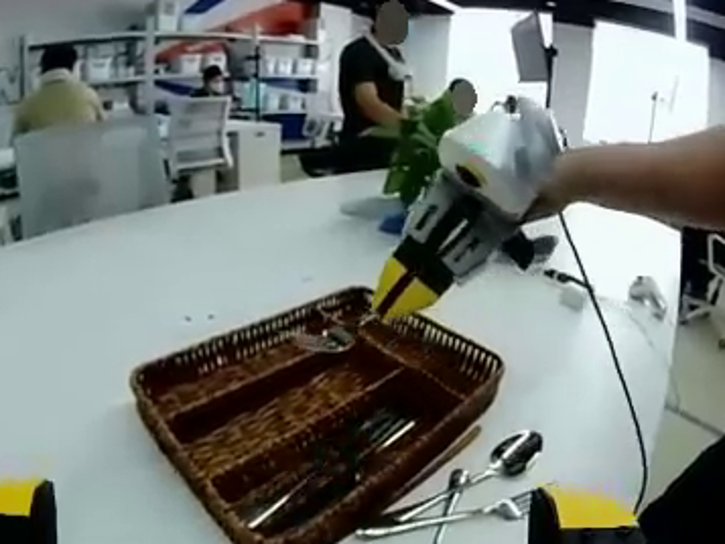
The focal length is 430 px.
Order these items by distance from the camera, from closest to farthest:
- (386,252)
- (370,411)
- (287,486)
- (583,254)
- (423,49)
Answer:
(287,486), (370,411), (386,252), (583,254), (423,49)

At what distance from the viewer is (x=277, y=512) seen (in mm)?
316

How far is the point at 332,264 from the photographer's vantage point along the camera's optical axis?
2.638 feet

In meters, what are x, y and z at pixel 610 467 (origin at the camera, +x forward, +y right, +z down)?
(0.390, 0.289, 0.214)

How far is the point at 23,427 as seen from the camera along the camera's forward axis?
33.3 centimetres

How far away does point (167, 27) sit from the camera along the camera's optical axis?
12.756 ft

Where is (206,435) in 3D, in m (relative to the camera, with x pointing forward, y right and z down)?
(0.382, -0.151, 0.163)

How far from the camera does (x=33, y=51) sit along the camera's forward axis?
3.02 m

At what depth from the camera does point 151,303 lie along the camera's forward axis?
606 mm

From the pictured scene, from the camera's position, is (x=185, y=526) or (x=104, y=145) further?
(x=104, y=145)

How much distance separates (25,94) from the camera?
3.13 metres

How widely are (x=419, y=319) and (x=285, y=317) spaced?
175 millimetres

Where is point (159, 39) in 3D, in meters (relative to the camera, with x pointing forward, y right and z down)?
(3.910, -2.178, -2.659)

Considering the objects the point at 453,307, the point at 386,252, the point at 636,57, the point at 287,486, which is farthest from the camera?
the point at 636,57

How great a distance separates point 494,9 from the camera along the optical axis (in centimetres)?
468.2

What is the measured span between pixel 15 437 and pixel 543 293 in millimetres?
867

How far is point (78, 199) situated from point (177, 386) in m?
0.90

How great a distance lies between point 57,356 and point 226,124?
2.68 meters

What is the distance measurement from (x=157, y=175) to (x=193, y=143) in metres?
1.77

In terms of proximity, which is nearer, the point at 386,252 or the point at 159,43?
the point at 386,252

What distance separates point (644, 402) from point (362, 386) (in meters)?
0.41

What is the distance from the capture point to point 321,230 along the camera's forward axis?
3.193ft
